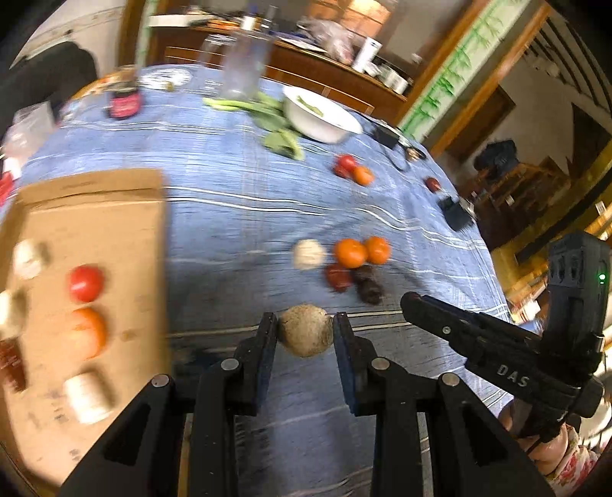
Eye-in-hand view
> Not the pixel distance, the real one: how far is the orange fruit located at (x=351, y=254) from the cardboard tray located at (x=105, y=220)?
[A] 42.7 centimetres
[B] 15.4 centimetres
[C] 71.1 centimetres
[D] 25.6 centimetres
D
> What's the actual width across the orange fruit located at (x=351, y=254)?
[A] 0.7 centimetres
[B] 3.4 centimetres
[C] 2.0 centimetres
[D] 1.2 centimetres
B
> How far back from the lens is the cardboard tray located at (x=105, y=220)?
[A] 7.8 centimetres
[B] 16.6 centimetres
B
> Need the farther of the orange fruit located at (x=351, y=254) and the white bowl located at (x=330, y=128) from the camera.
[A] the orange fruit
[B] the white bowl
B
